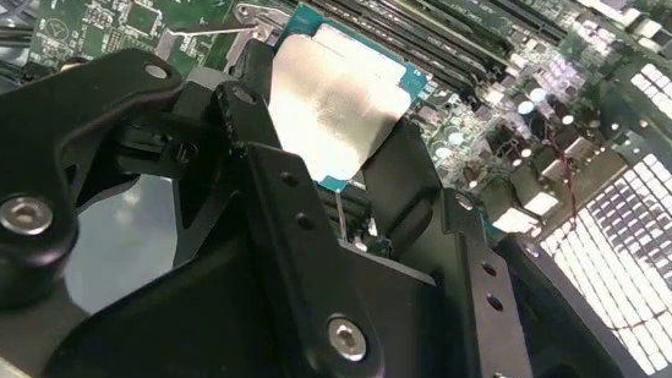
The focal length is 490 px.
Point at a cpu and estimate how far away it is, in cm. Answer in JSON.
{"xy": [334, 111], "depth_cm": 14.3}
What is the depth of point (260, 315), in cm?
6.9
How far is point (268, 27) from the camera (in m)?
0.250
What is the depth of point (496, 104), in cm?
27.5
